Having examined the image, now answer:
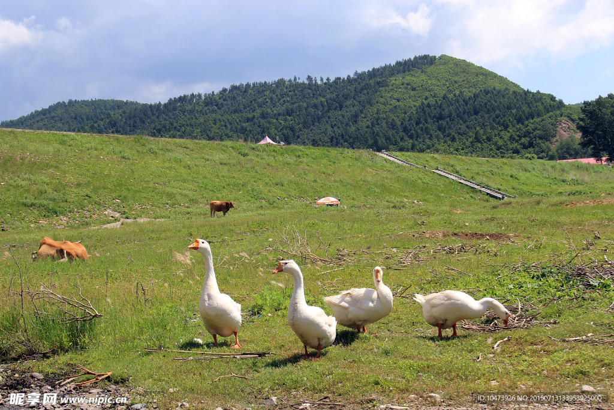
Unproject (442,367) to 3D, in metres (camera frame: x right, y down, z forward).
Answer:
(1.84, 2.22, 5.58)

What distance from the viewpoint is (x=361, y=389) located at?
5.13 meters

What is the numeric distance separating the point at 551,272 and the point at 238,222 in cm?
1680

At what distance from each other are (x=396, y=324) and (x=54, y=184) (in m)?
30.9

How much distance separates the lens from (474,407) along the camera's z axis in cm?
462

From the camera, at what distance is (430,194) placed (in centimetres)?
4278

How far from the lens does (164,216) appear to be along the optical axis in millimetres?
29234

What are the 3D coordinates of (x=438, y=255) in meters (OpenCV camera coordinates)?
(4.60, 1.76, 14.29)

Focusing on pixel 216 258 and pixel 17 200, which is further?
pixel 17 200

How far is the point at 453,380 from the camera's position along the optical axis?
5.25 m

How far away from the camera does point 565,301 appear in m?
8.23

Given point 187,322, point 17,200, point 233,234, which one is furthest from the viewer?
point 17,200

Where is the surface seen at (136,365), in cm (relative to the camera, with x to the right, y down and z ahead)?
(-260, 245, 623)

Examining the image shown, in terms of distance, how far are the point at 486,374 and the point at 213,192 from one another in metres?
33.4

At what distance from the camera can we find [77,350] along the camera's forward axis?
696 centimetres

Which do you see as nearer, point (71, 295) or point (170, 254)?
point (71, 295)

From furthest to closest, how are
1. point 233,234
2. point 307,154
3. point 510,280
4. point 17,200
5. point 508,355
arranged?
point 307,154 → point 17,200 → point 233,234 → point 510,280 → point 508,355

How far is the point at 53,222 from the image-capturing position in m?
26.2

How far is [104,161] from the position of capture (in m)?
37.4

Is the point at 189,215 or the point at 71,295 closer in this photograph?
the point at 71,295

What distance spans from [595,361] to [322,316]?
3690mm

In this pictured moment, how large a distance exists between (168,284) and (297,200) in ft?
88.0

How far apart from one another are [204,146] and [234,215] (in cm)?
2213
